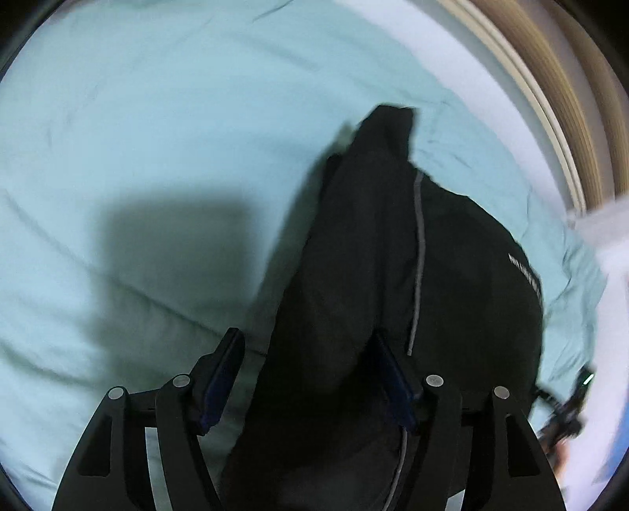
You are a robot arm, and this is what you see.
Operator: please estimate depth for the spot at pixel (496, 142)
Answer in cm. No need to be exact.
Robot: about 44 centimeters
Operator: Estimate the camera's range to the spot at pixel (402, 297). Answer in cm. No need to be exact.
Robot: about 13 centimeters
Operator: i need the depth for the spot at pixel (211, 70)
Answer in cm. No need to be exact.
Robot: about 18 centimeters
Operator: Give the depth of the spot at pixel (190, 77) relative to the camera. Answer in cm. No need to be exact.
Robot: about 17 centimeters
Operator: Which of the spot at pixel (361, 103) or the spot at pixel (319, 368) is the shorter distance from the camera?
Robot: the spot at pixel (319, 368)
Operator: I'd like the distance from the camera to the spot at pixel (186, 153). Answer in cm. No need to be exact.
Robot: about 15 centimeters
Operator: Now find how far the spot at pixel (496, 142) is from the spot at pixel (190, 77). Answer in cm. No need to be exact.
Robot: about 69 centimeters
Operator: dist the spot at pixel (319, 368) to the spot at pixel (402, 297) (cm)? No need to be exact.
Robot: about 6 centimeters
